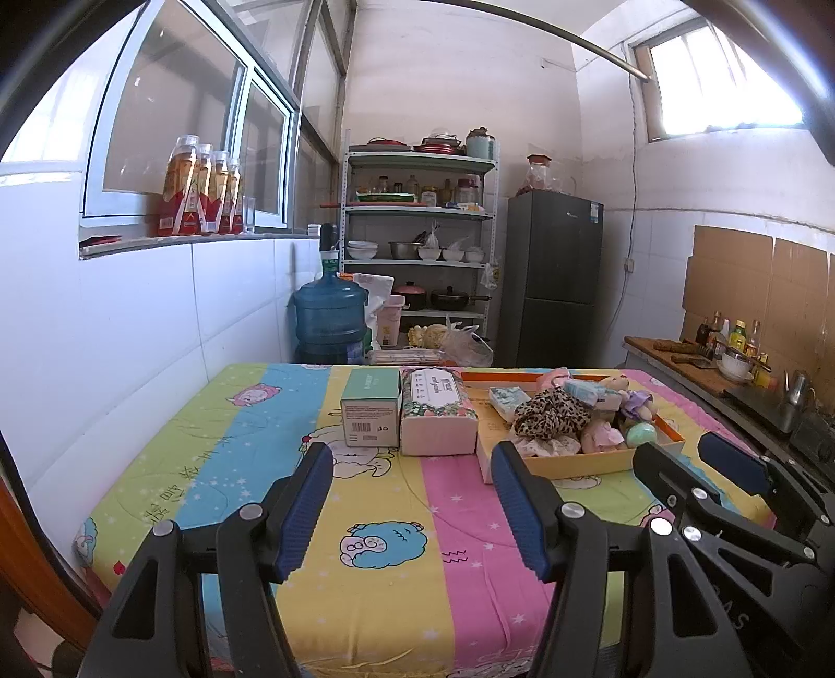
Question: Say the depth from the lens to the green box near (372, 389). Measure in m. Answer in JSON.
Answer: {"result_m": 0.365}

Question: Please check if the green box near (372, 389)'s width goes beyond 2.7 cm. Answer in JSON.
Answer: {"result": true}

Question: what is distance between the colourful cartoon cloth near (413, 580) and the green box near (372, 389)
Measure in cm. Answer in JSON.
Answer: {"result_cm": 21.5}

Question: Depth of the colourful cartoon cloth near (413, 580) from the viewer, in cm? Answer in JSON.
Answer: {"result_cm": 20.6}

